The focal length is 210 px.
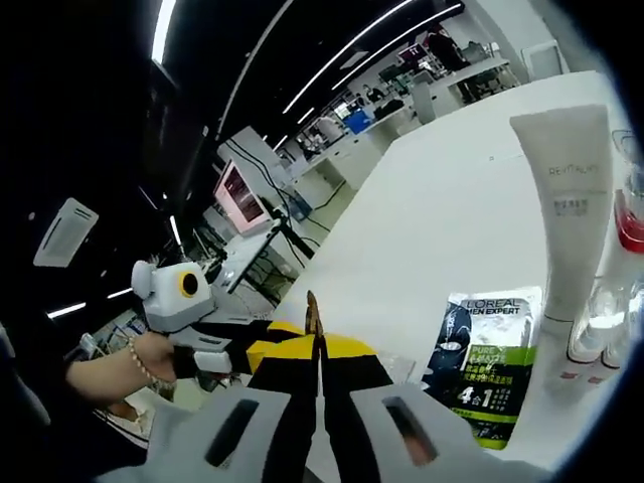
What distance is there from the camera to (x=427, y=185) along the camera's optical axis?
451mm

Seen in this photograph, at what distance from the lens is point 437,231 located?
1.060 feet

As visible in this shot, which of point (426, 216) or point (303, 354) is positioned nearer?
point (303, 354)

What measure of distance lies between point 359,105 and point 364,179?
11.411 ft

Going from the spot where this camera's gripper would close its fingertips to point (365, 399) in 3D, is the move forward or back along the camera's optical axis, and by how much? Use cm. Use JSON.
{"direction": "back", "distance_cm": 7.6}

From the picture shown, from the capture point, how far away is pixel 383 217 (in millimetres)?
495

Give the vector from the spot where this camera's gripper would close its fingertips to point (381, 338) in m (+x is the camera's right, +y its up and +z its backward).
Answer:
(0.072, -0.073, -0.126)

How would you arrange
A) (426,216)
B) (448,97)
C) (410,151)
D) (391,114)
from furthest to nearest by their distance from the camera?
1. (391,114)
2. (448,97)
3. (410,151)
4. (426,216)

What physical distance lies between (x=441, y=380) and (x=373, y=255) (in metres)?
0.286

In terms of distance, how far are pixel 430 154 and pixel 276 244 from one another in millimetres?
1801

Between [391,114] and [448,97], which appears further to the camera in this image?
[391,114]

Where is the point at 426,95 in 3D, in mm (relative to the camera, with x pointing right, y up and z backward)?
(962, 1324, -1398)

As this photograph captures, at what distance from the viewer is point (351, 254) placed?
1.567 feet

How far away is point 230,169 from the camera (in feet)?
1.968

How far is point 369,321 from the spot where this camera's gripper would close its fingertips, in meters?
0.188

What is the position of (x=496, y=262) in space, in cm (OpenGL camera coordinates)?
(22.0, -2.5, -19.6)

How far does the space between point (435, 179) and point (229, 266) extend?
2.256ft

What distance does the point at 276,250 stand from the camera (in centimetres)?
217.3

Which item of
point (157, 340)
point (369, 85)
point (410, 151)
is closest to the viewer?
point (157, 340)

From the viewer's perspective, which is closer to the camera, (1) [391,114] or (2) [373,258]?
(2) [373,258]

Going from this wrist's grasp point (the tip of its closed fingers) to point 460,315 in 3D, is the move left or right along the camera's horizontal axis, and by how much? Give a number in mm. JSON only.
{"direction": "right", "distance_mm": 146}

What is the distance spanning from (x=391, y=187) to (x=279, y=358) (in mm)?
597

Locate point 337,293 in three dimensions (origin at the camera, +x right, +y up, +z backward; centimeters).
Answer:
(3.6, -10.0, -40.6)

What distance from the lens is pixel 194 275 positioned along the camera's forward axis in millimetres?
198

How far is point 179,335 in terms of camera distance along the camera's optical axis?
16.0 centimetres

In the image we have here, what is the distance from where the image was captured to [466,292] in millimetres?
207

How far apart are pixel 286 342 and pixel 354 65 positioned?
248.75 inches
